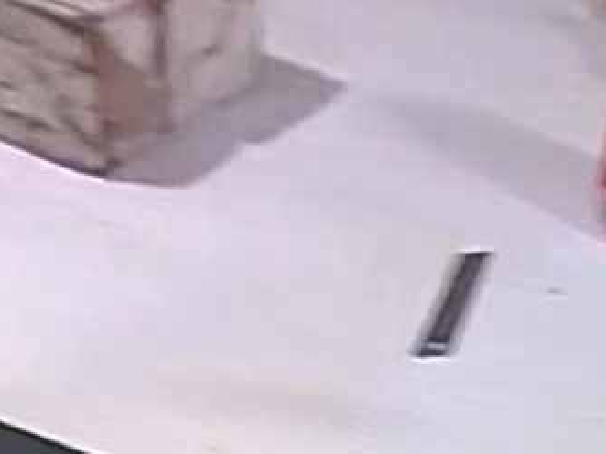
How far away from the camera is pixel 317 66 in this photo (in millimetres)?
917

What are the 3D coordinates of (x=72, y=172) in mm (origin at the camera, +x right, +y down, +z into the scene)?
(-132, -30, 798)

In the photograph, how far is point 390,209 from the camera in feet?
2.508

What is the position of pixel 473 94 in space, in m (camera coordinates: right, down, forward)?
(0.111, -0.087, 0.877)

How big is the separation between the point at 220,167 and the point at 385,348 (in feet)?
0.614

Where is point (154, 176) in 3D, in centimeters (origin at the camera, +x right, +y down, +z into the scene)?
(-8.5, -2.9, 79.7)

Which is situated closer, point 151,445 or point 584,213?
point 151,445

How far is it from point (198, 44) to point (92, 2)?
8.3 cm

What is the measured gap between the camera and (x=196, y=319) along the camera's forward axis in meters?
0.692

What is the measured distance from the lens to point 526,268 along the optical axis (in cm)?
73.0

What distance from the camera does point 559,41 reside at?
89.5cm

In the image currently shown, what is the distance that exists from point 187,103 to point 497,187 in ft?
0.652

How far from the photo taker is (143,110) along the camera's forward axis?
803 mm

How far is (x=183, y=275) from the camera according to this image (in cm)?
72.0

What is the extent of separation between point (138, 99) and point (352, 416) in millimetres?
253

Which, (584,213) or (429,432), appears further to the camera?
(584,213)

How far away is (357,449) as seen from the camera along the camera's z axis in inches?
23.82

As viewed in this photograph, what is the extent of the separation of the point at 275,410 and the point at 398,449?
63mm

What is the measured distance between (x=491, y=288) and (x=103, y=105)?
9.35 inches

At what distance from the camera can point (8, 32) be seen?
76.8 cm
